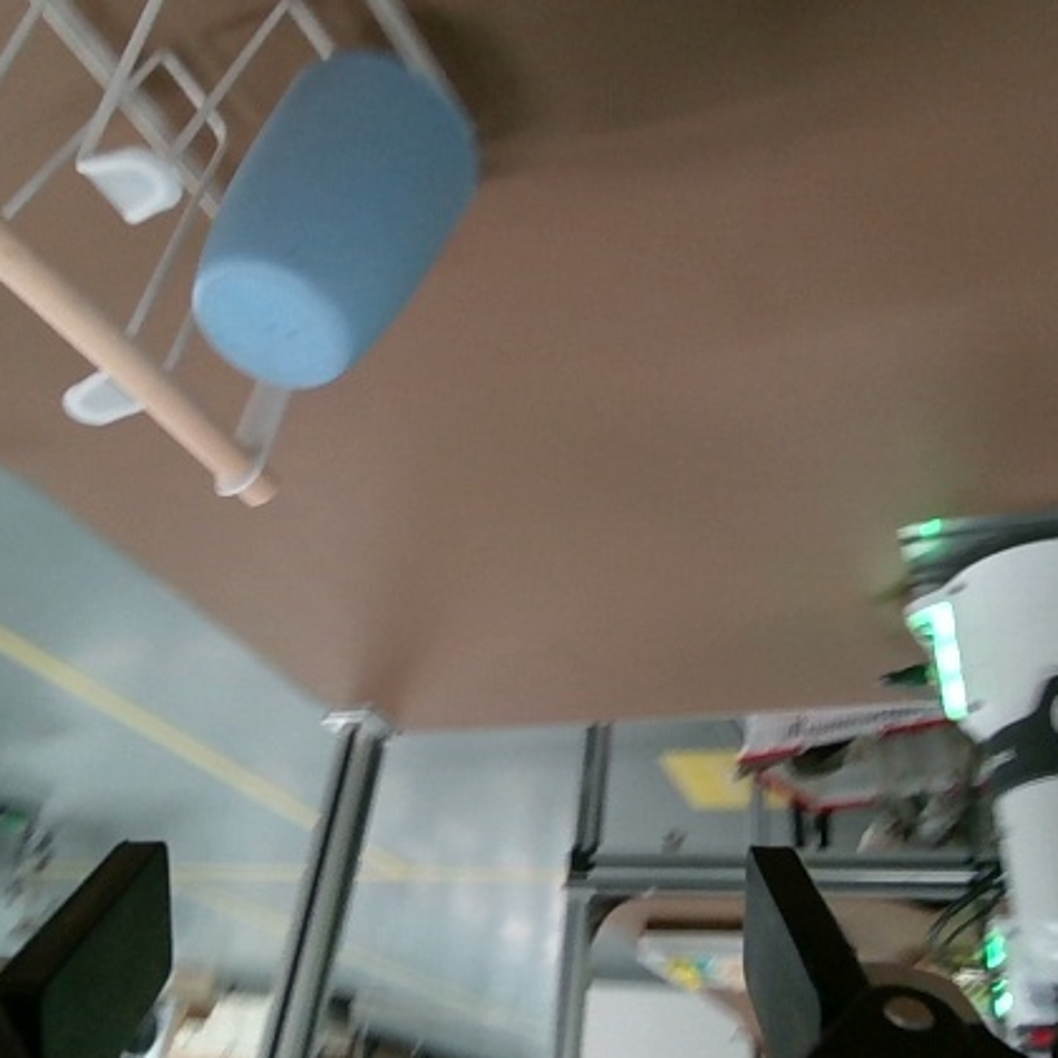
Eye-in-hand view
- Hooking the cup and towing it leftward across the picture would take it which way, toward the centre or away from the centre?
- away from the centre
- Starting from the centre of the picture, which direction leads toward the cup, right or left?
- left
